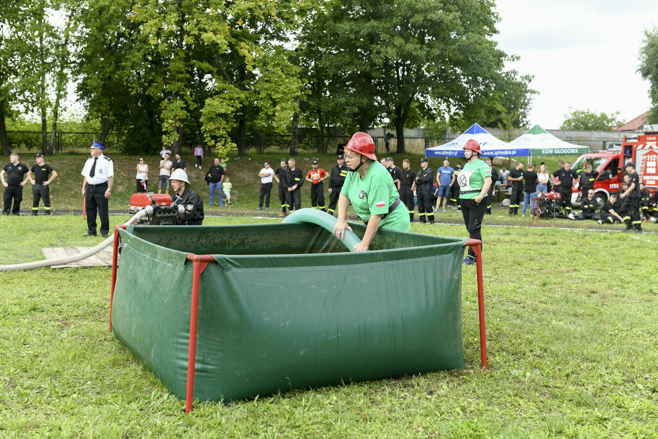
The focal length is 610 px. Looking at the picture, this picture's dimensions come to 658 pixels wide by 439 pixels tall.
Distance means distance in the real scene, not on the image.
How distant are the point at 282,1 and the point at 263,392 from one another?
25.9m

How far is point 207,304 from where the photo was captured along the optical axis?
3869 millimetres

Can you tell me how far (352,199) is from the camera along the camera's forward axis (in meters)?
5.64

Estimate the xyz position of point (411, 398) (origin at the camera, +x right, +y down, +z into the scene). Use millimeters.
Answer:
(574, 1247, 4227)

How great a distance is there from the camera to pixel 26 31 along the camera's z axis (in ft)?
85.1

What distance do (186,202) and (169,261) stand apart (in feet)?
13.7

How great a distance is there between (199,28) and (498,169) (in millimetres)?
20165

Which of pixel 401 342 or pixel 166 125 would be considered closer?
pixel 401 342

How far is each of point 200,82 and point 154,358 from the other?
93.2 ft

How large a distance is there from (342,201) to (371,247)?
52 cm

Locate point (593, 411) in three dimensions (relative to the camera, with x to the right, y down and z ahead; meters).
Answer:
(1.77, 1.29, 4.07)

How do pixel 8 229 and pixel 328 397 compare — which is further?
pixel 8 229

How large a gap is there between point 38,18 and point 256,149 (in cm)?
1293

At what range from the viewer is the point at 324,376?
4.29m

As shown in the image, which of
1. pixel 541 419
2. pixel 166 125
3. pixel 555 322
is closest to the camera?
pixel 541 419

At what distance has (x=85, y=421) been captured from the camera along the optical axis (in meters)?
3.75

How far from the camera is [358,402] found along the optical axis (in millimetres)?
4137

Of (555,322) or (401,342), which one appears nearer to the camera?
(401,342)

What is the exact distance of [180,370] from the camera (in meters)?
4.02

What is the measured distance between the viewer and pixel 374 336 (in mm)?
4312

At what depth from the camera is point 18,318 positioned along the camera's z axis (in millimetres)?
6078

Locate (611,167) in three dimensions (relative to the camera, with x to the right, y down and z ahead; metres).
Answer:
(9.83, -1.81, 21.16)

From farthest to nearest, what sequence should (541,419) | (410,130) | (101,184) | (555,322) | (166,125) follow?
(410,130), (166,125), (101,184), (555,322), (541,419)
